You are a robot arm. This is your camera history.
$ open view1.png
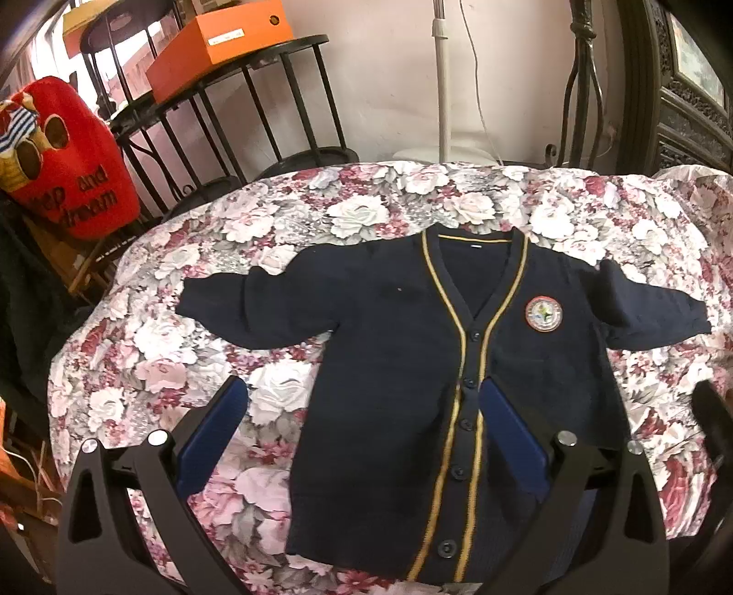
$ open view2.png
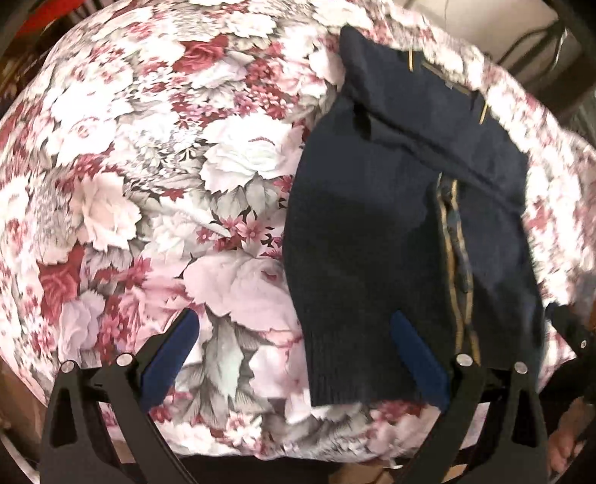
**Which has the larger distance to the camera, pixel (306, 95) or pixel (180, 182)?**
pixel (306, 95)

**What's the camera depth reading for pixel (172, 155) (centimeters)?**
17.8 cm

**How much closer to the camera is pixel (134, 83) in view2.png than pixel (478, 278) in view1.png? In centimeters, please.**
16.9 cm

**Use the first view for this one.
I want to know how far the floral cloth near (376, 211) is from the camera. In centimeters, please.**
45.0 cm

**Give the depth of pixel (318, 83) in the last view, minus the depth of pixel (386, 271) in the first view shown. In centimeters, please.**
-16.6 cm

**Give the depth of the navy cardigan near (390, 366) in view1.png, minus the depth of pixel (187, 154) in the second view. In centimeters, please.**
11.8 cm

